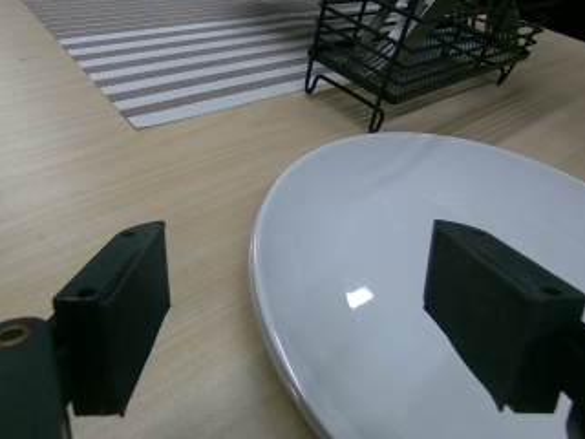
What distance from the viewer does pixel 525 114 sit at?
340 mm

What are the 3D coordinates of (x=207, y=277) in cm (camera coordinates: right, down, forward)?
(-3.6, 2.4, 16.5)

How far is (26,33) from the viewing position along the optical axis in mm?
305

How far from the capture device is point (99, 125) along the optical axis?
23.0 centimetres

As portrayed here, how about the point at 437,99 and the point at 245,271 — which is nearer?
the point at 245,271

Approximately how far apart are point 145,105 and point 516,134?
0.272 metres

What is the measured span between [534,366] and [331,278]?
0.103 metres

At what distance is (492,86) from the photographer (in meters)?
0.371

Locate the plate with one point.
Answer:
(446,211)

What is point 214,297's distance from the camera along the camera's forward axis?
0.518 feet

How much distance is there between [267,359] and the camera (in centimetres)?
14.3

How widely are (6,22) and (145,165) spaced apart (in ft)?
0.765

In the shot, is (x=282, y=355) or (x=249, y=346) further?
(x=249, y=346)

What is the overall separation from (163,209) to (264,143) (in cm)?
8.3

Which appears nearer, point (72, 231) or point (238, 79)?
point (72, 231)

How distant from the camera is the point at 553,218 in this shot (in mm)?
219

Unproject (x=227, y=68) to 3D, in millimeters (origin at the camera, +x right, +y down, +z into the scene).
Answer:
(-52, -120, 312)

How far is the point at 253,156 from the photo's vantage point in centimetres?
23.3
